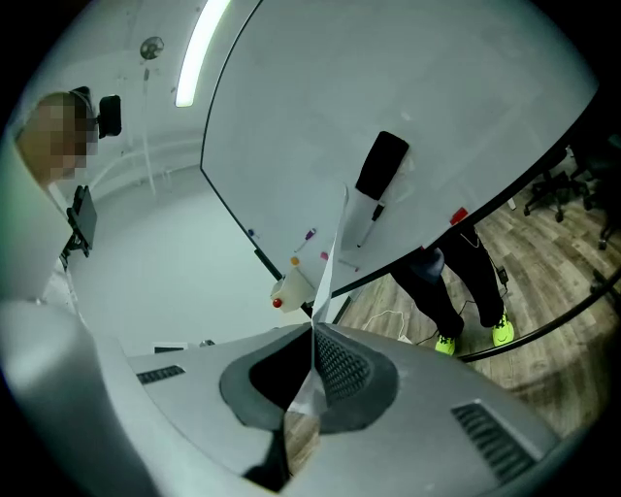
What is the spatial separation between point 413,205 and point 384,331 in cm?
143.5

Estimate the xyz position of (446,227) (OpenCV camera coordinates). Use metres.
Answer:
(0.248, -0.038, 0.212)

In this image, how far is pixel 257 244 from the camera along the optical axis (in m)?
0.591

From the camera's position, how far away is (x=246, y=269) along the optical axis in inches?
65.58

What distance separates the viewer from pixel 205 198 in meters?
1.848

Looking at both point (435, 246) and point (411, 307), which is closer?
point (435, 246)

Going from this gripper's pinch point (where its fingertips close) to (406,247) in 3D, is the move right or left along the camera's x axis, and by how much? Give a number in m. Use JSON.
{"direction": "right", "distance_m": 0.204}

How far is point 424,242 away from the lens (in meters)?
0.249

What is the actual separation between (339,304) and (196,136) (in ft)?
11.820

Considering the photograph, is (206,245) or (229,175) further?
(206,245)

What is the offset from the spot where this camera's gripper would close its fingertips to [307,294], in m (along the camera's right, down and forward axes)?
(-0.008, 0.102, 0.368)

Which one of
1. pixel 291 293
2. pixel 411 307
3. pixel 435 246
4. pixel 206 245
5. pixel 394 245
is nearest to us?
pixel 435 246

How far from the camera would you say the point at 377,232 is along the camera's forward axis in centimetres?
29.7

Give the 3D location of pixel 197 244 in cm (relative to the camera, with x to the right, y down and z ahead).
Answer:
(-138.3, -4.8, 152.2)

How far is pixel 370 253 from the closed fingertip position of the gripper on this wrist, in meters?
0.268

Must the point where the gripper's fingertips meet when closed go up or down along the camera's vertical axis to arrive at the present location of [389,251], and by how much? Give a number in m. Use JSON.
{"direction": "up", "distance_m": 0.045}

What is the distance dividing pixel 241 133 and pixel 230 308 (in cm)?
155.9

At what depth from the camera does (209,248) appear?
1572mm

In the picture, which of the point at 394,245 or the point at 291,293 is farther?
the point at 291,293

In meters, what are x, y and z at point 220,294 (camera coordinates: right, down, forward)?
(-0.978, 0.502, 1.400)

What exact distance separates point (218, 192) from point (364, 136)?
26.27 inches

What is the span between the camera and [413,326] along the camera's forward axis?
3.344 feet

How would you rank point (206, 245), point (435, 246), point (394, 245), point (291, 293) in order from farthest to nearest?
point (206, 245)
point (291, 293)
point (394, 245)
point (435, 246)

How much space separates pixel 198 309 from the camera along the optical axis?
1.230m

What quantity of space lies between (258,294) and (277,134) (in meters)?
1.599

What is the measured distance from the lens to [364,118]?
208 mm

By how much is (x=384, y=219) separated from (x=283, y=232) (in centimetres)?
30.1
